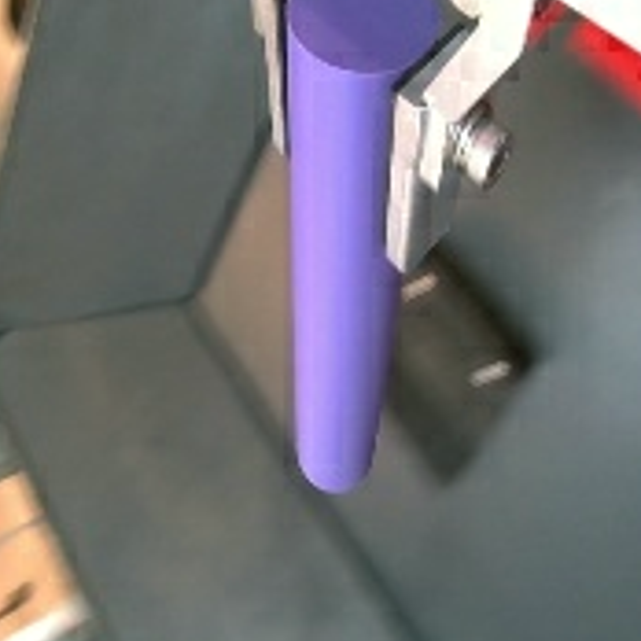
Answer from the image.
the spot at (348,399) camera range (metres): 0.178
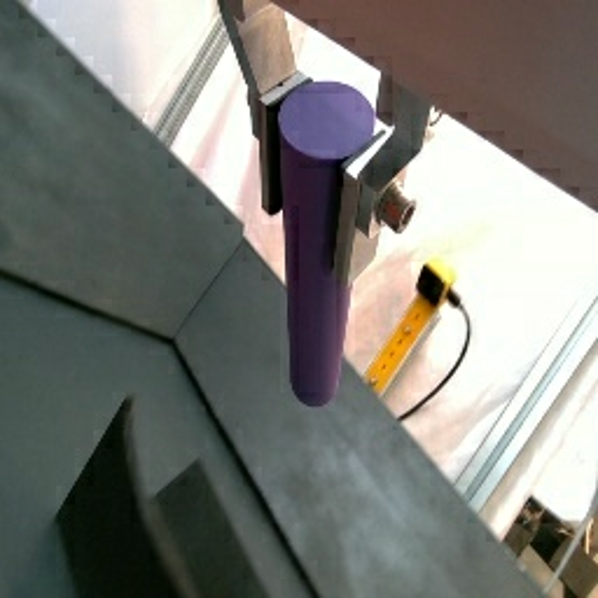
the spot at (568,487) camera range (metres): 0.473
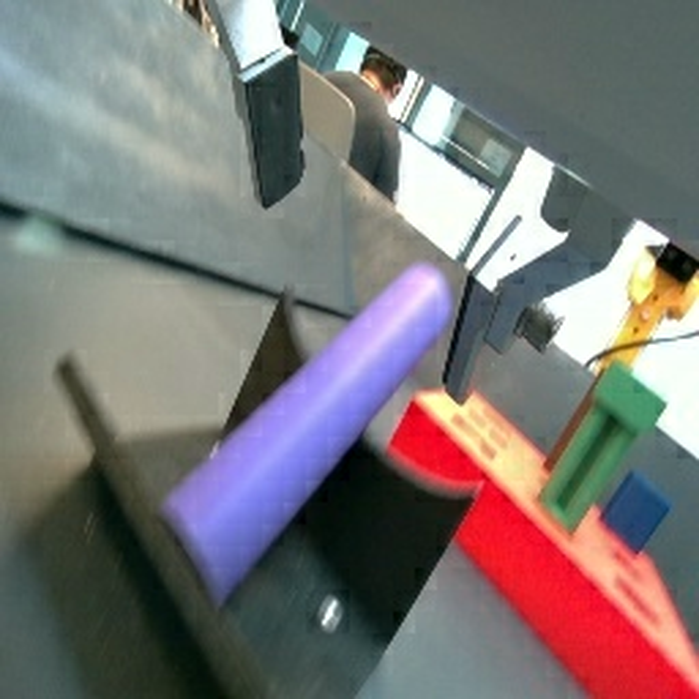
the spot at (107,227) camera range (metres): 0.318
